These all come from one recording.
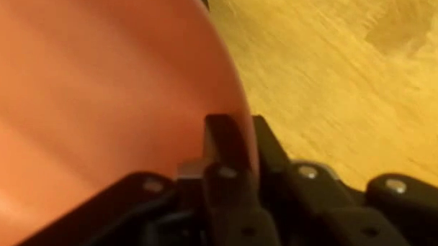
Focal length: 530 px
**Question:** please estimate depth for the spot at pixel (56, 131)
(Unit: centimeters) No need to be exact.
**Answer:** The camera depth at the spot at pixel (56, 131) is 21 cm.

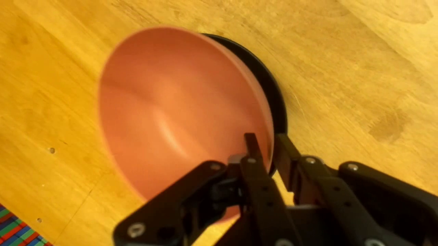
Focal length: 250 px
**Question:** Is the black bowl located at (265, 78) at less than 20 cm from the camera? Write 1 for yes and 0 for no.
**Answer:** 0

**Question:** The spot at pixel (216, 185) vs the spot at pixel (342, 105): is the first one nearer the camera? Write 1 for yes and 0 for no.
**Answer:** 1

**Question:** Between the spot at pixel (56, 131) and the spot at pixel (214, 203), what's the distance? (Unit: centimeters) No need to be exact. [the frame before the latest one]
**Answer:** The vector from the spot at pixel (56, 131) to the spot at pixel (214, 203) has a length of 12 cm.

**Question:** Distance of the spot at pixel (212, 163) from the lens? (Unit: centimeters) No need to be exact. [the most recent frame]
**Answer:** The distance from the camera to the spot at pixel (212, 163) is 12 cm.

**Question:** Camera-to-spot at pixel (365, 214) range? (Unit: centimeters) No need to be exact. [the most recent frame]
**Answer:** The estimated depth of the spot at pixel (365, 214) from the camera is 8 cm.

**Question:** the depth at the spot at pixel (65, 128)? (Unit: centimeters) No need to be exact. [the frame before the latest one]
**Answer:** The estimated depth of the spot at pixel (65, 128) from the camera is 21 cm.

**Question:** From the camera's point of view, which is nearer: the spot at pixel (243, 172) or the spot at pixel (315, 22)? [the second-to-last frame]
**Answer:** When the spot at pixel (243, 172) and the spot at pixel (315, 22) are compared by distance to the camera, the closer is the spot at pixel (243, 172).

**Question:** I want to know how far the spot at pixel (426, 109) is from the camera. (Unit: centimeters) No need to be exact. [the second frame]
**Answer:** Seen from the camera, the spot at pixel (426, 109) lies at a depth of 26 cm.

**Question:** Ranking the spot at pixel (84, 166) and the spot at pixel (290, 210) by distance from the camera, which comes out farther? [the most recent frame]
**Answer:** As for the spot at pixel (84, 166) and the spot at pixel (290, 210), the farther away is the spot at pixel (84, 166).

